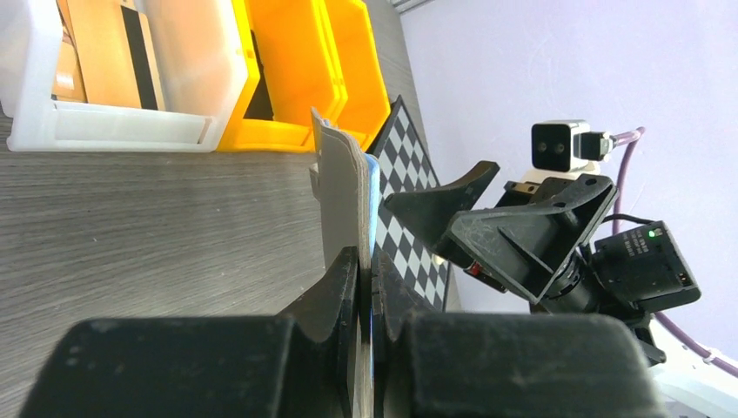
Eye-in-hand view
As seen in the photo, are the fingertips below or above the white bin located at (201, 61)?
In the photo, the fingertips are below the white bin located at (201, 61).
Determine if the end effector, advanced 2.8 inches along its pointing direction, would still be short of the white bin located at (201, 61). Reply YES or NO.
YES
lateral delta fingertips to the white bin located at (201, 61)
11.8 centimetres left, approximately.
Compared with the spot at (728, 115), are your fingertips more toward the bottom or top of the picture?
The fingertips are nearer the bottom of the picture than the spot at (728, 115).
